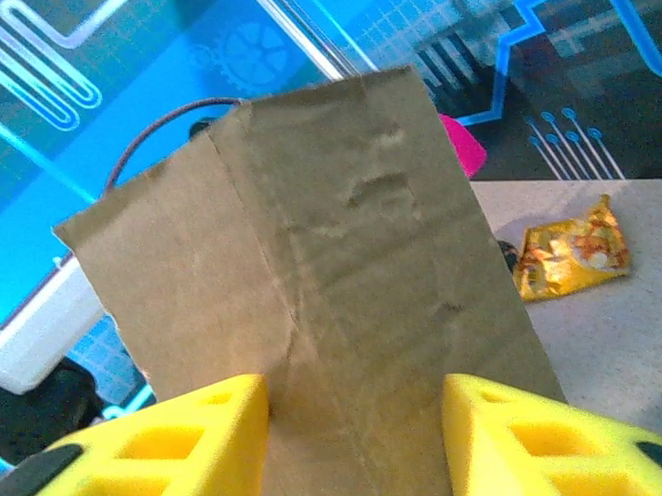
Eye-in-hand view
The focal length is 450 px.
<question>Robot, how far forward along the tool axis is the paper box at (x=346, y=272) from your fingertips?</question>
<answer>1.0 cm</answer>
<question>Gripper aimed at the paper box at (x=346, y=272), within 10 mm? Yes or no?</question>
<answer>no</answer>
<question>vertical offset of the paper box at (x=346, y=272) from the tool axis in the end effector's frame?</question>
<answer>2.4 cm up</answer>
